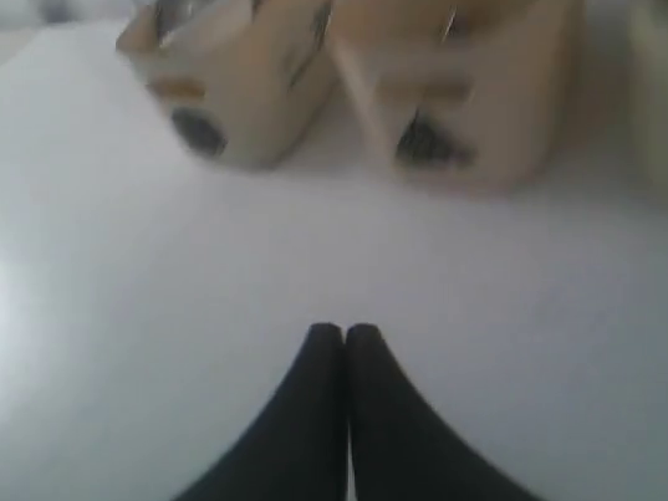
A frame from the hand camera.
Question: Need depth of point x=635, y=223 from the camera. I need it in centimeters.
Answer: The depth is 52.5 cm.

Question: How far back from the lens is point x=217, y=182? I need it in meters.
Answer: It's about 0.702 m away.

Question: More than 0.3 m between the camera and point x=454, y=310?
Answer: Yes.

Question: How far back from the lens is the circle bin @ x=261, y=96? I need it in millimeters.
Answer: 603 mm or so.

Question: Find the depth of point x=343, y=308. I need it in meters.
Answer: Somewhere near 0.536 m.

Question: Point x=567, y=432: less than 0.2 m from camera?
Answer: No.

